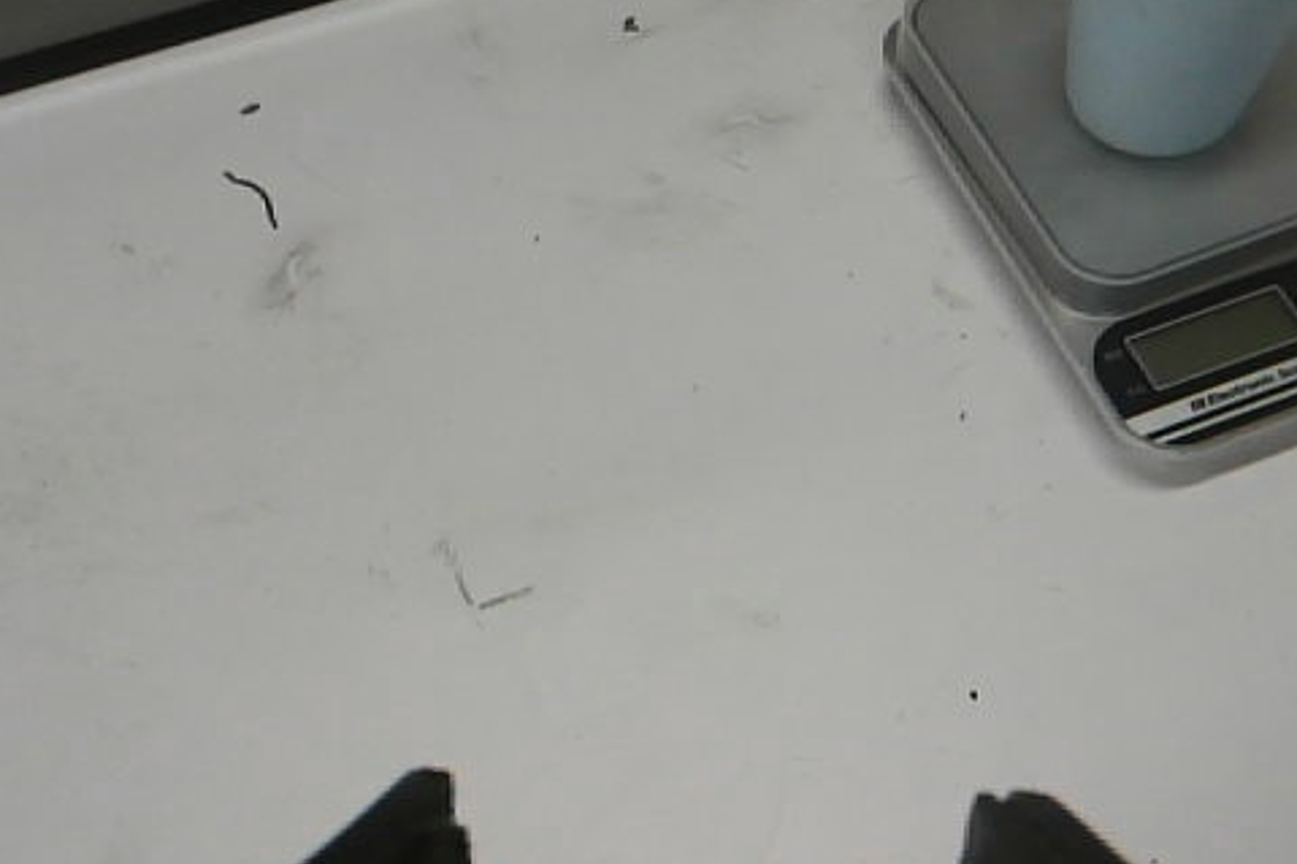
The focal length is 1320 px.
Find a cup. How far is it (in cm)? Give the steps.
Location: (1165, 55)
Edges: (1068, 69), (1268, 69)
Size in pixels = 1268 − 1068 = 200 px
Actual size ≈ 5.8 cm
Depth = focal length × actual size ÷ size in pixels = 1320 × 5.8 ÷ 200 = 38.3 cm
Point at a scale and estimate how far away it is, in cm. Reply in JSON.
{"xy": [1252, 293], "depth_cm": 41.8}
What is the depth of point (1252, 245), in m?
0.414
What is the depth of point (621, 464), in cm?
42.3
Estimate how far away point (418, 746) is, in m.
0.379
